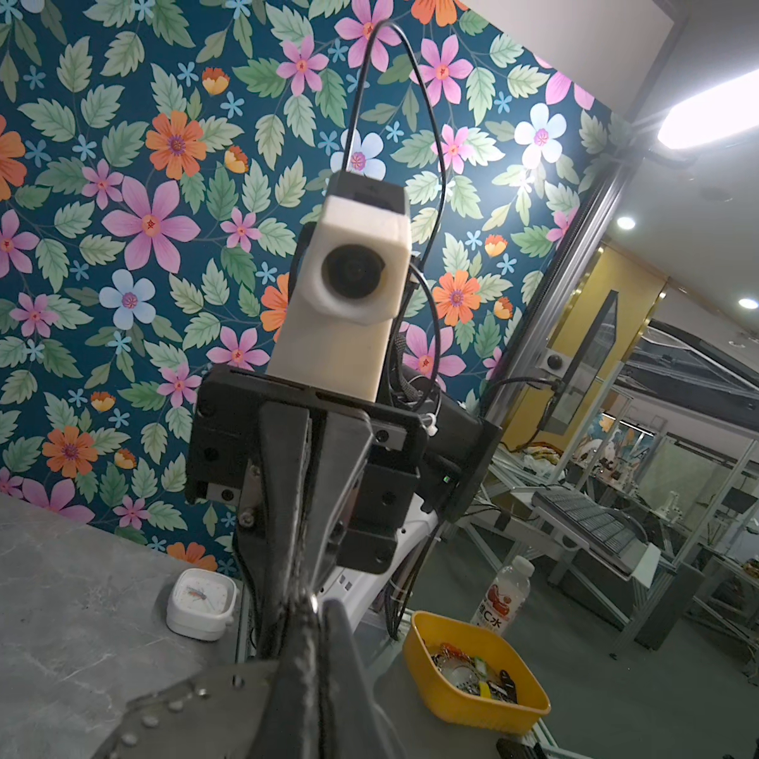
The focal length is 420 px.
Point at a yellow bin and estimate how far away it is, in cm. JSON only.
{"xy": [468, 709], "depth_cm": 64.9}
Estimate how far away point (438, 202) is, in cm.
69.9
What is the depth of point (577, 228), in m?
0.725
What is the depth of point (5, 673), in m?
0.446
